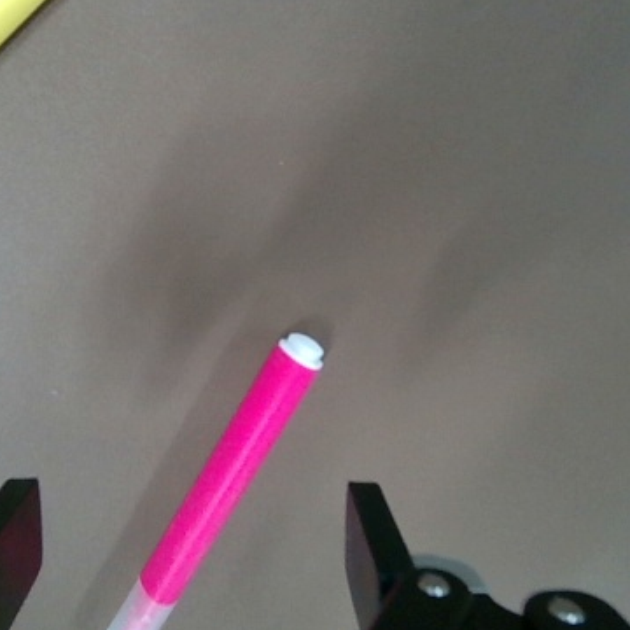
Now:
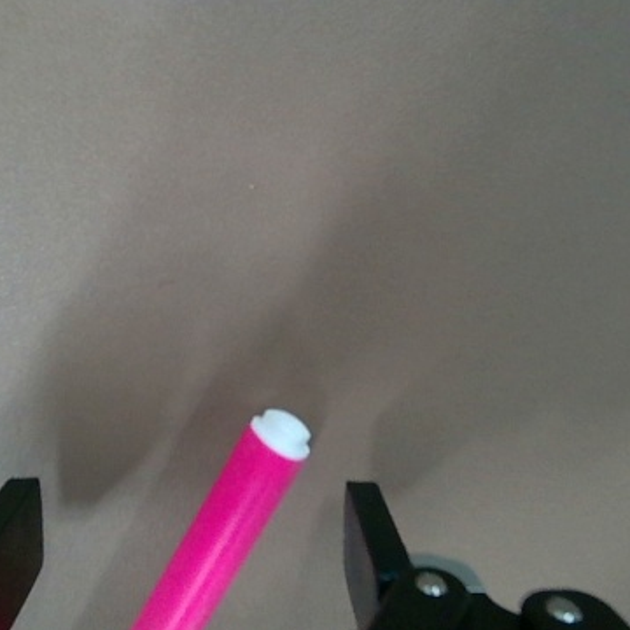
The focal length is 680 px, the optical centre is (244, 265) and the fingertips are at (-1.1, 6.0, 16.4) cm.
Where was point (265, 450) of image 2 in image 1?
[288, 364]
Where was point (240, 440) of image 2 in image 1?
[268, 358]
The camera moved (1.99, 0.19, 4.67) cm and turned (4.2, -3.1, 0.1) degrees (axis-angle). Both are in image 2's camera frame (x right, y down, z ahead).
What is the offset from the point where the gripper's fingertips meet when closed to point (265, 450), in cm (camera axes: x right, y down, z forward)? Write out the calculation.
Same point in image 1: (288, 364)
Lens distortion: small
With the camera's turn undone = (288, 364) rotated by (-4.2, 3.1, -0.1) degrees = (326, 416)
Shift in x = 326 - 265 = 61 px
Pixels from centre = 326 - 244 = 82 px
Depth = (focal length × move right - pixels from centre × move ahead) / shift = (680 × 1.99 - 82 × 4.67) / 61 = (1353.2 - 382.94) / 61 = 970.26 / 61 = 15.9 cm
Right of the camera = (x - centre x) × depth / focal length = (265 - 244) × 15.9 / 680 = 0.5 cm
Down from the camera = (y - centre y) × depth / focal length = (450 - 265) × 15.9 / 680 = 4.3 cm
Offset = (right, down, depth) - fingertips = (0.5, 4.3, 15.9) - (-1.1, 6.0, 16.4) = (1.6, -1.7, -0.5) cm
Is that point where the fingertips would close? maybe
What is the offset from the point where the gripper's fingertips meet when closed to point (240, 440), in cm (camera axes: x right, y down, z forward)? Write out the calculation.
Same point in image 1: (268, 358)
Lens distortion: small
With the camera's turn undone = (268, 358) rotated by (-4.2, 3.1, -0.1) degrees = (306, 410)
Shift in x = 306 - 240 = 66 px
Pixels from centre = 306 - 244 = 62 px
Depth = (focal length × move right - pixels from centre × move ahead) / shift = (680 × 1.99 - 62 × 4.67) / 66 = (1353.2 - 289.54) / 66 = 1063.66 / 66 = 16.1 cm
Right of the camera = (x - centre x) × depth / focal length = (240 - 244) × 16.1 / 680 = -0.1 cm
Down from the camera = (y - centre y) × depth / focal length = (440 - 265) × 16.1 / 680 = 4.1 cm
Offset = (right, down, depth) - fingertips = (-0.1, 4.1, 16.1) - (-1.1, 6.0, 16.4) = (1.0, -1.9, -0.3) cm
Is that point where the fingertips would close? no
